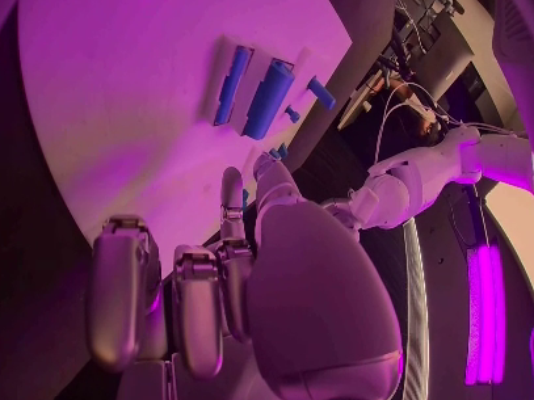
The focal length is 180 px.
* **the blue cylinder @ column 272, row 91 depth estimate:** 12.4 cm
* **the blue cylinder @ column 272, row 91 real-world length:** 5.8 cm
